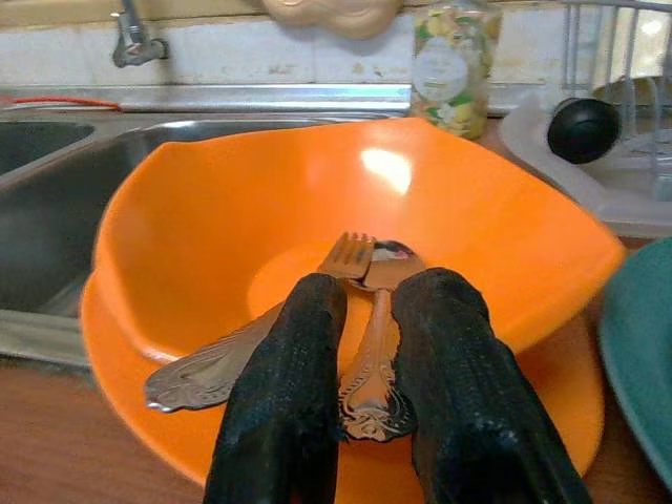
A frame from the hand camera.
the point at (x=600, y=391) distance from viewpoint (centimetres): 14.9
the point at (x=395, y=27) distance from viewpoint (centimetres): 52.4
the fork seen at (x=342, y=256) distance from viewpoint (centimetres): 22.8
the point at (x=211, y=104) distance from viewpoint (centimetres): 59.8
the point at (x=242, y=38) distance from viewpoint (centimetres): 58.2
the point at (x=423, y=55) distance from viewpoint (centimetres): 41.9
